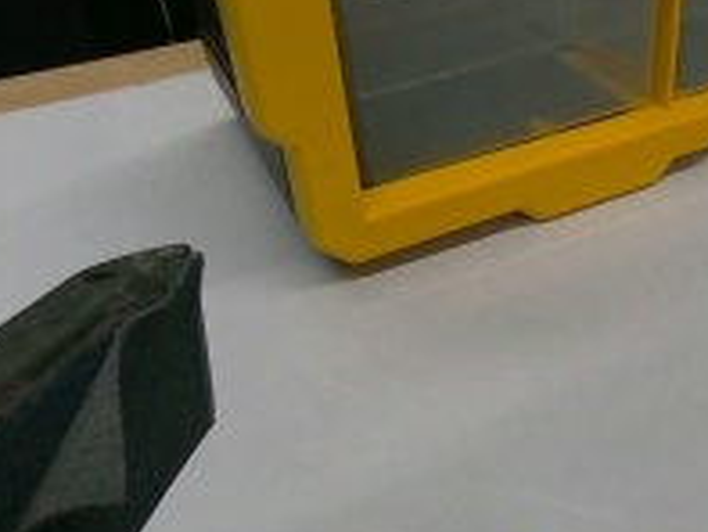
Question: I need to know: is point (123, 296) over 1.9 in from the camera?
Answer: Yep

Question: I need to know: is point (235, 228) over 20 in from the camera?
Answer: Nope

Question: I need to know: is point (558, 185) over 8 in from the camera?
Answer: Yep

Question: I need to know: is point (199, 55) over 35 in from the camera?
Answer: Nope

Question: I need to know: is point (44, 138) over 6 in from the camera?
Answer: Yep

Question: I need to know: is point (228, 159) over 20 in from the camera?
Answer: Nope

